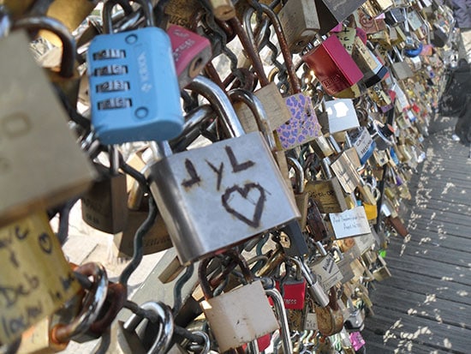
Prompt: teleop here, will the brass padlock near (236, 309) fit between the pads at 2 cm open? (Y/N)
Response: N.

Prompt: Does the red padlock near (188, 53) or the purple patterned padlock near (299, 123) sit farther from the camera?
Response: The purple patterned padlock.

